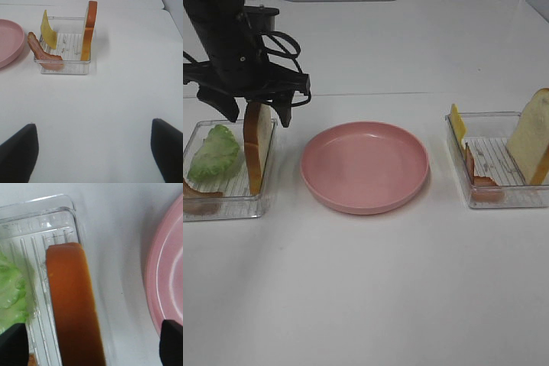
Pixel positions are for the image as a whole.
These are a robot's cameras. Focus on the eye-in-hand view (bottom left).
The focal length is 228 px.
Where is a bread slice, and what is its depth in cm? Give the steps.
Location: (77, 329)
Opposite edges: (55, 326), (97, 319)
Span in the image = √((97 - 55)² + (326 - 319)²) = 43 px
Physical span ≈ 1.8 cm
Distance from the camera = focal length · physical span / span in the image = 228 · 1.8 / 43 = 9.5 cm
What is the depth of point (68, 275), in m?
0.099
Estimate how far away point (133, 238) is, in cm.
22.8
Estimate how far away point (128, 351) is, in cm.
23.6
